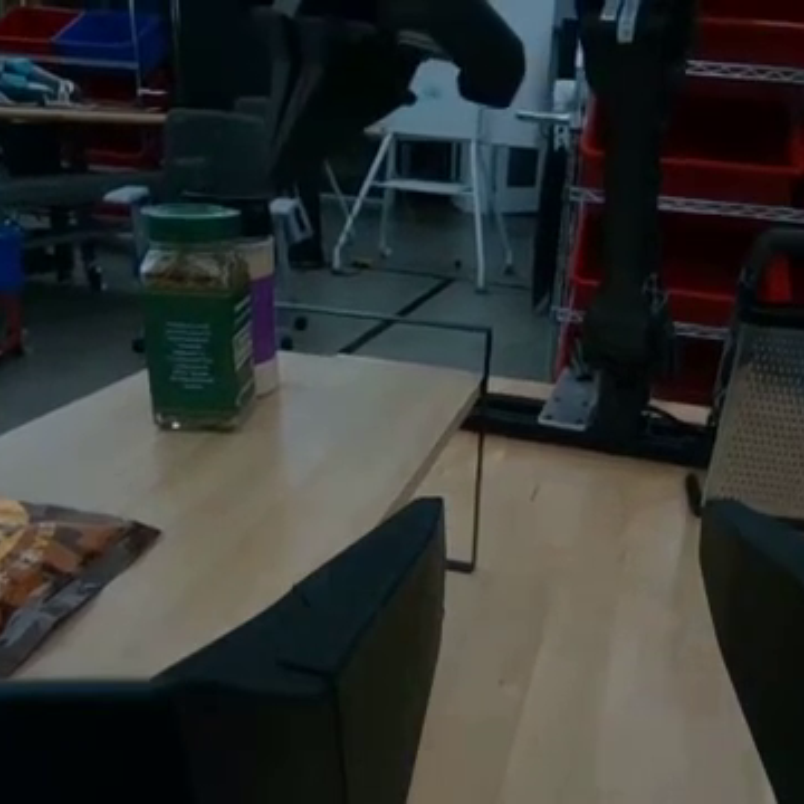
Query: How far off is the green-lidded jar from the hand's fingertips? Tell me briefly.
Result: About 31.1 centimeters straight-line.
